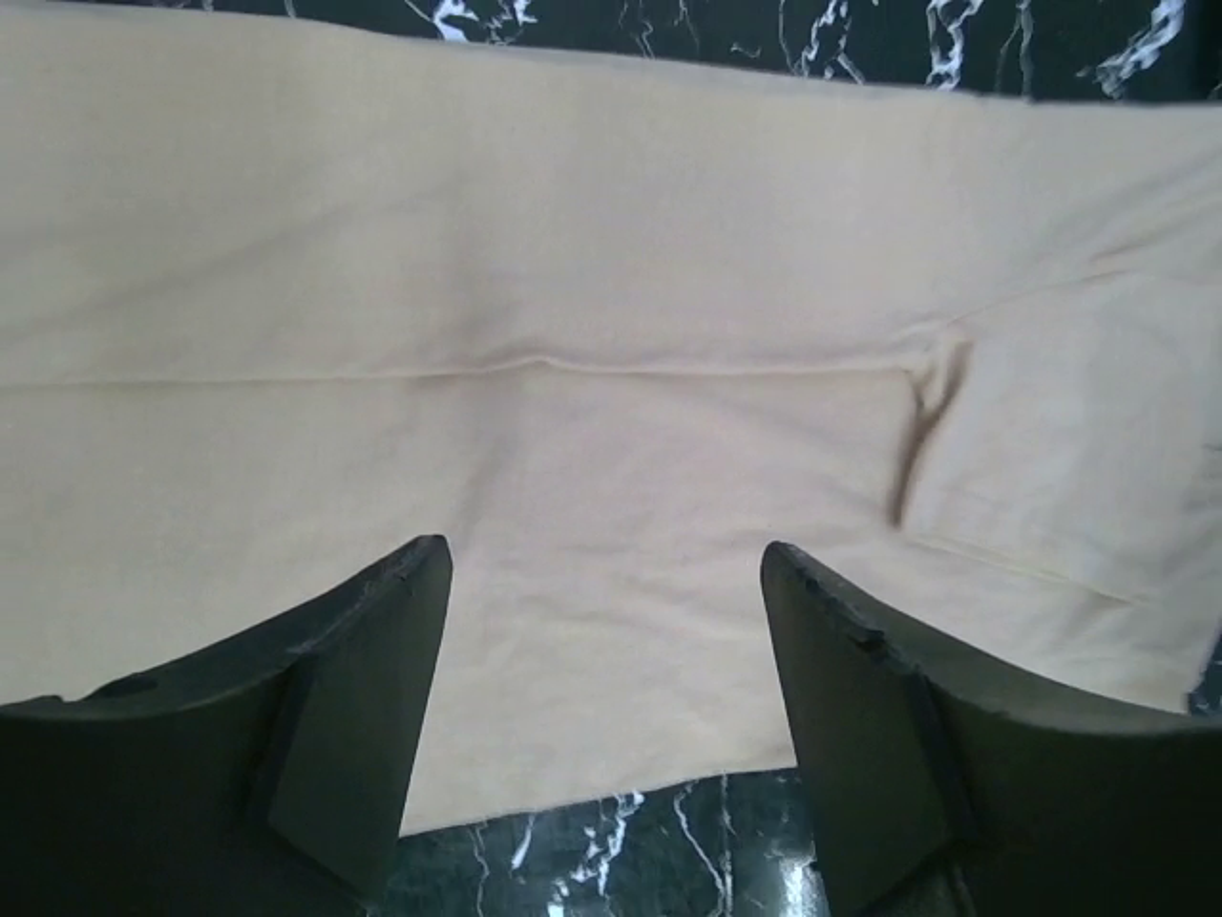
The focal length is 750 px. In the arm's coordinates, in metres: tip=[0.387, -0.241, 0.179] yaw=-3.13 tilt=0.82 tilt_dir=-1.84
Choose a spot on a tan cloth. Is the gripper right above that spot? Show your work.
Tan cloth: at (600, 319)
Spot straight below the gripper: (492, 476)
Error right in the picture ~ 0.045 m
Error up in the picture ~ 0.065 m
Picture right, in the arm's axes = (cos(yaw), sin(yaw)) = (cos(-3.13), sin(-3.13)) = (-1.000, -0.012)
Picture up, in the arm's axes = (-sin(yaw), cos(yaw)) = (0.012, -1.000)
Move = error right * picture right + error up * picture up = 0.045 * (-1.000, -0.012) + 0.065 * (0.012, -1.000) = (-0.044, -0.066) m
New position = tip + move = (0.387, -0.241) + (-0.044, -0.066) = (0.343, -0.307) m
Distance to move = sqrt((-0.044)**2 + (-0.066)**2) = 0.079 m
Lined up (within 0.02 m)? 0.079 >= 0.02, so no
